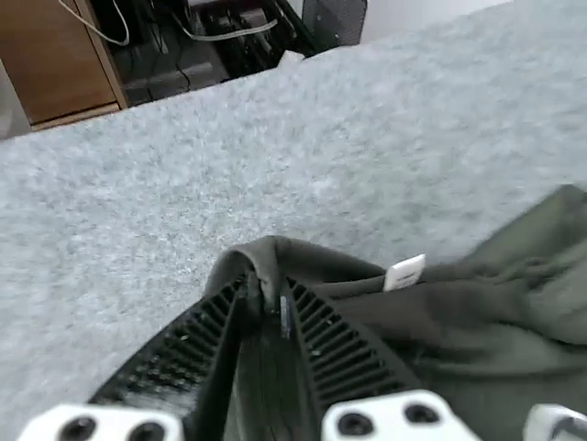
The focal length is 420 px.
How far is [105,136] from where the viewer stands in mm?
271

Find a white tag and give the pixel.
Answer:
(404,272)

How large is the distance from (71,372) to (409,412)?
0.178 m

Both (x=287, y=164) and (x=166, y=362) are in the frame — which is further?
(x=287, y=164)

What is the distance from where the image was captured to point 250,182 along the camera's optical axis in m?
0.242

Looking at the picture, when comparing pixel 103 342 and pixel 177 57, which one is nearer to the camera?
pixel 103 342

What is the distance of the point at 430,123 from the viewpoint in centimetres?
25.8

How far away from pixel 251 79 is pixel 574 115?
206 millimetres

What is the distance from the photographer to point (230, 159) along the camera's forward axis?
0.252 metres

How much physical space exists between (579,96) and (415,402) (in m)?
0.276

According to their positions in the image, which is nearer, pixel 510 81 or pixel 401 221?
pixel 401 221

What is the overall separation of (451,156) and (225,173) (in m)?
0.134

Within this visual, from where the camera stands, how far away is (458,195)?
233mm

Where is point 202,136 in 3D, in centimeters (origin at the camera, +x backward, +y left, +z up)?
(-26.3, 5.1, 5.0)

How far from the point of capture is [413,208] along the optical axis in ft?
0.754

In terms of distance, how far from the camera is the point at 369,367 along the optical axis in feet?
0.299

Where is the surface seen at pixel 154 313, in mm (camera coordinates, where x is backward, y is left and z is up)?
(-210, 65, -49)

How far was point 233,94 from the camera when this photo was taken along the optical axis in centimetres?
27.8
